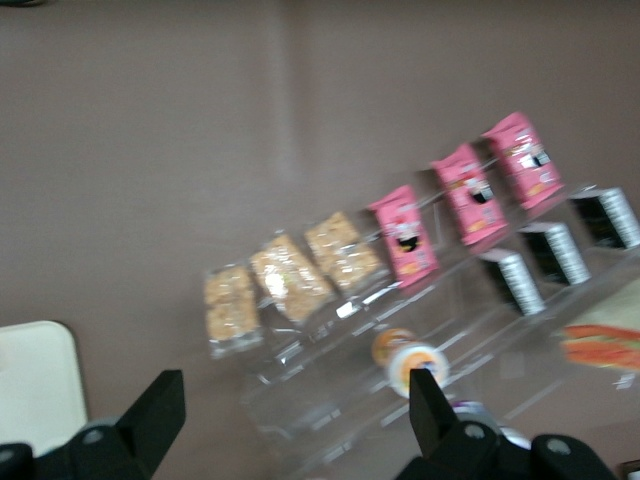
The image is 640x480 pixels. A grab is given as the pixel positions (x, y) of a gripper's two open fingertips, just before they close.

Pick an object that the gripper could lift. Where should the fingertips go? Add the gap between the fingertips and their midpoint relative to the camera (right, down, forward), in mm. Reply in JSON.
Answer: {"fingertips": [[368, 231], [430, 240]], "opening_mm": 87, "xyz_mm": [102, -6, 524]}

